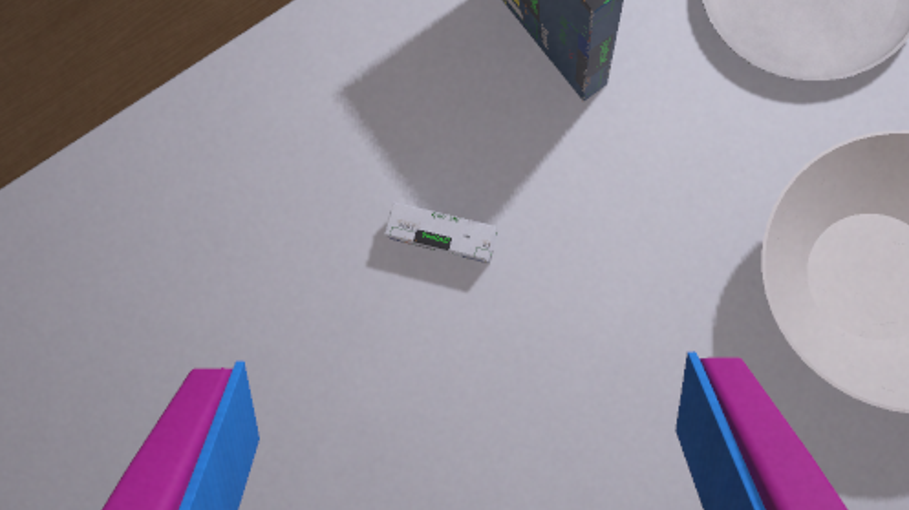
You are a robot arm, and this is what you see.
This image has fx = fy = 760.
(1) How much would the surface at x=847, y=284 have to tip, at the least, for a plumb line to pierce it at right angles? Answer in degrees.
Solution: approximately 0°
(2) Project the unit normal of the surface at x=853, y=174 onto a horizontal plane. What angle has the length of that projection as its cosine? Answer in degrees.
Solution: approximately 37°
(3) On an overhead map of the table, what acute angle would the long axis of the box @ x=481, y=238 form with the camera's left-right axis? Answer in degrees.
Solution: approximately 15°
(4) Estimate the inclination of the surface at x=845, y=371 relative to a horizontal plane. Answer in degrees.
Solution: approximately 54°
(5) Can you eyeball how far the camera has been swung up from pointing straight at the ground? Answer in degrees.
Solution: approximately 10°
